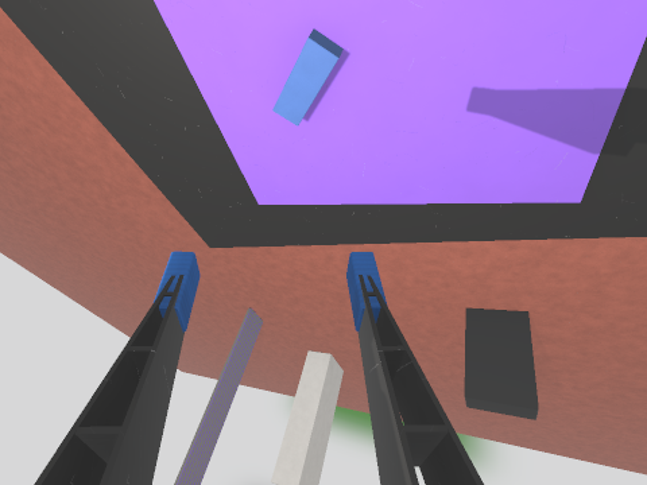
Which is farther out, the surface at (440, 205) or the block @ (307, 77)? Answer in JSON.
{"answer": "surface at (440, 205)"}
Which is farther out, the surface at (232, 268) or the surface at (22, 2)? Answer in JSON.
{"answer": "surface at (232, 268)"}
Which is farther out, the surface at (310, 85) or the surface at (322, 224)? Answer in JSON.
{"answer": "surface at (322, 224)"}
